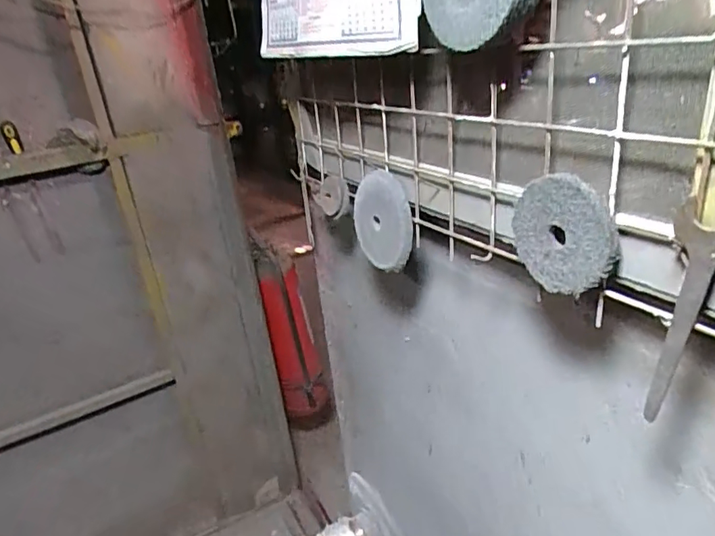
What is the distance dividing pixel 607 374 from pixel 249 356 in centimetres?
109.5

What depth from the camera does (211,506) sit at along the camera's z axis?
5.015 ft

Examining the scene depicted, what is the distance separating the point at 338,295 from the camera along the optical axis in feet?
2.877

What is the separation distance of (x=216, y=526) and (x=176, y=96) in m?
1.218

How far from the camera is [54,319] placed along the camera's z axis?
119.8 cm

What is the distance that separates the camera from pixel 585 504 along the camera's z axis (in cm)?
54.3

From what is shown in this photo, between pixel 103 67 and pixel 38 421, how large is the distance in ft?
2.615

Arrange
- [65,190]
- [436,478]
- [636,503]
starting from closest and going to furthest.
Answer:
[636,503] < [436,478] < [65,190]

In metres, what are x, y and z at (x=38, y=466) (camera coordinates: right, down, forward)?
(-0.813, 0.505, 1.349)

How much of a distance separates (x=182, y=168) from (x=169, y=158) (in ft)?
0.112

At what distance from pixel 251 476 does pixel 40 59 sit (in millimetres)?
1136

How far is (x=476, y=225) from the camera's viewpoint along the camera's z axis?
1.631 feet

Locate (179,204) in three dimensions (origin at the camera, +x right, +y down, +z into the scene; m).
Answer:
(-0.422, -0.150, 1.258)

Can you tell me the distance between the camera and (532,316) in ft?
1.747

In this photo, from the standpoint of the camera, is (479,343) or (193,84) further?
(193,84)

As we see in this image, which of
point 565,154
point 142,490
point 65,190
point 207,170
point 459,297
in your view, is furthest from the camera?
point 142,490

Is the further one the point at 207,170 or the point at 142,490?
the point at 142,490

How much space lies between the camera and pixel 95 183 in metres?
1.158

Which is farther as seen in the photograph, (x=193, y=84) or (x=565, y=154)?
(x=193, y=84)

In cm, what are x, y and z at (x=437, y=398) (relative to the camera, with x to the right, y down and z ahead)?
(11.0, 18.0, 72.9)

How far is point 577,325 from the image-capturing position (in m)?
0.482

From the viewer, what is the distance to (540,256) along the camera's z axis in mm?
415

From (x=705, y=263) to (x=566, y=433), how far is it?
0.283 metres
